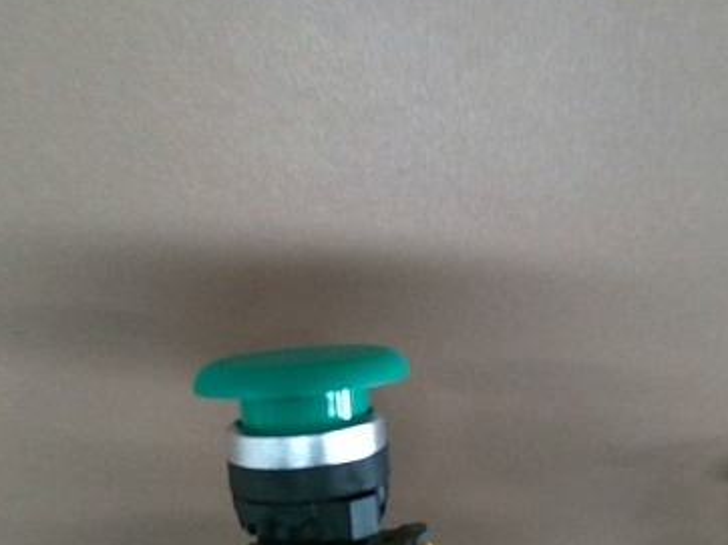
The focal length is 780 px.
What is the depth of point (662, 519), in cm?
21.3
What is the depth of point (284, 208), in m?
0.196
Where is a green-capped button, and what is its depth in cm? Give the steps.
Location: (312, 387)
Endpoints: (221, 398), (397, 381)
Span in pixels = sqrt((397 - 221)**2 + (398 - 381)**2) = 177 px
True span ~ 3.2 cm
Distance from the camera = focal length * true span / span in pixels = 780 * 3.2 / 177 = 14.1 cm
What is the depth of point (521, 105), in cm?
19.3
